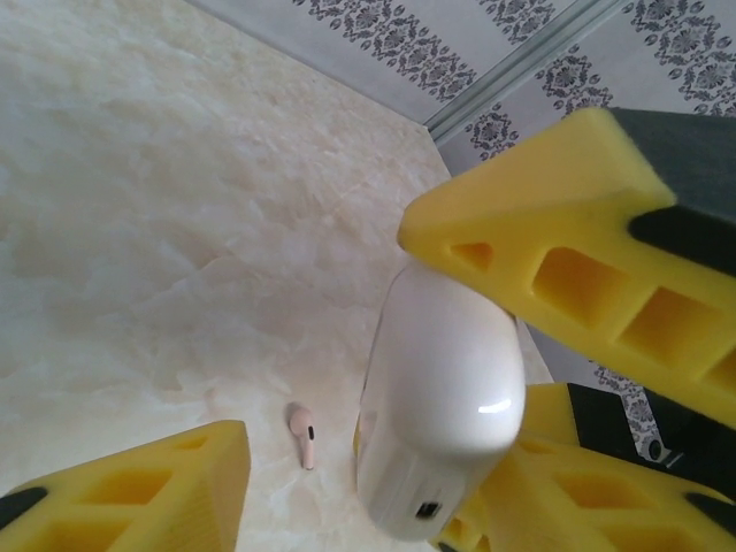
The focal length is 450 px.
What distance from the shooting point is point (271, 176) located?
363mm

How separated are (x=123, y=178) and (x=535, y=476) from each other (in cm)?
26.4

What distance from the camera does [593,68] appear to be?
2.139 ft

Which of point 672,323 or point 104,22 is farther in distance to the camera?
point 104,22

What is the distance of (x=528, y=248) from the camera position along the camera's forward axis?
0.062m

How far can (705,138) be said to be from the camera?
0.204ft

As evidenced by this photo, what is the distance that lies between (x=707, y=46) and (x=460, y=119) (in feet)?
1.098

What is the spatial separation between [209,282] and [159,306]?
0.038 meters

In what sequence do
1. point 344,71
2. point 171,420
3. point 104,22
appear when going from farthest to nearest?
1. point 344,71
2. point 104,22
3. point 171,420

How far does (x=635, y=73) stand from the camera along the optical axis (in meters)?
0.621

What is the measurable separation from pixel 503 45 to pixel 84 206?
0.647 meters

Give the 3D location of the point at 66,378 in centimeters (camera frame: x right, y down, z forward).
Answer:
(-12.4, 4.2, 18.8)

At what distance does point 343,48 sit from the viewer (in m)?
0.559

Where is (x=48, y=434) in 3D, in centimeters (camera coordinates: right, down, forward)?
(-12.2, 6.0, 17.5)

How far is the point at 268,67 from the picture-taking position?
441 millimetres

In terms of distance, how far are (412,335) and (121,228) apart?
22.3 cm

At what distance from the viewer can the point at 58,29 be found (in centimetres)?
27.2

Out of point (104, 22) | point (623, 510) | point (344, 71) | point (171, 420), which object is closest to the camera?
point (623, 510)

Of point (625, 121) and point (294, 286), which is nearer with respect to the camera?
point (625, 121)

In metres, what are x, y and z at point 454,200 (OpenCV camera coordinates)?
(0.015, -0.013, 0.073)

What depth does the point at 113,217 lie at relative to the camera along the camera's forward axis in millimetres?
240

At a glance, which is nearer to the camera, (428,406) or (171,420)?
(428,406)

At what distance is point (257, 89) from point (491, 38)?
410mm
